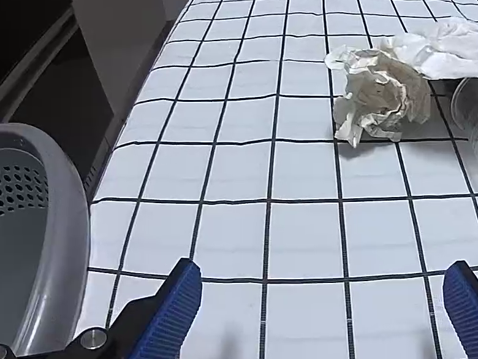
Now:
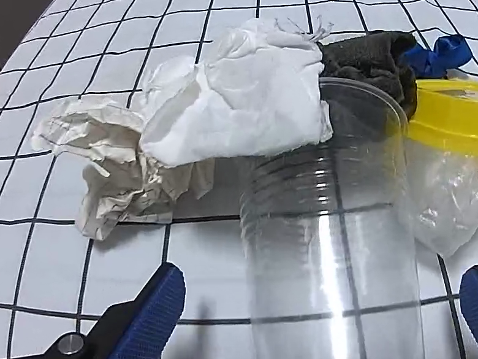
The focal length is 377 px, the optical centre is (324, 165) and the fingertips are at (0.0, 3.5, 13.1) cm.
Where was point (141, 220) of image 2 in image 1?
[382, 136]
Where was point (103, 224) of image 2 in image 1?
[360, 134]
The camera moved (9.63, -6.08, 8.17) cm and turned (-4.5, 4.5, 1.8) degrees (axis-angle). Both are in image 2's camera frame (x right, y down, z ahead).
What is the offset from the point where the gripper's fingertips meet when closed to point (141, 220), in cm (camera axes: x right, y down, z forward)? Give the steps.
In image 1: (382, 136)
Lens distortion: too large to triangulate
Depth ≈ 14.8 cm
Right of the camera ≈ -7.9 cm
Down from the camera ≈ 2.4 cm
Offset = (right, down, depth) − fingertips = (-7.9, 2.4, 14.8) − (0.0, 3.5, 13.1) = (-7.9, -1.1, 1.7) cm
Between the fingers? no
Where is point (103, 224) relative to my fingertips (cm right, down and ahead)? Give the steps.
In image 1: (360, 134)
Lens distortion: too large to triangulate
Depth ≈ 13.8 cm
Right of the camera ≈ -9.4 cm
Down from the camera ≈ 2.5 cm
Offset = (right, down, depth) − fingertips = (-9.4, 2.5, 13.8) − (0.0, 3.5, 13.1) = (-9.4, -1.0, 0.7) cm
Between the fingers? no
